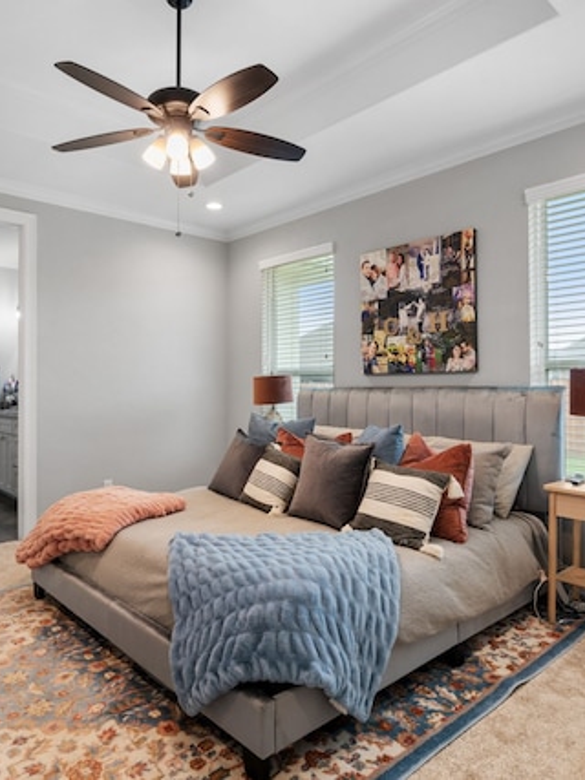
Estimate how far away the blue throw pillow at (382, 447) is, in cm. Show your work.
Edges: (354, 443), (405, 443)
Actual size ≈ 27.7 cm
Apparent size = 405 - 354 = 51 px
Focal length ≈ 530 px
Distance from the camera = focal length × actual size / apparent size = 530 × 27.7 / 51 = 287.9 cm
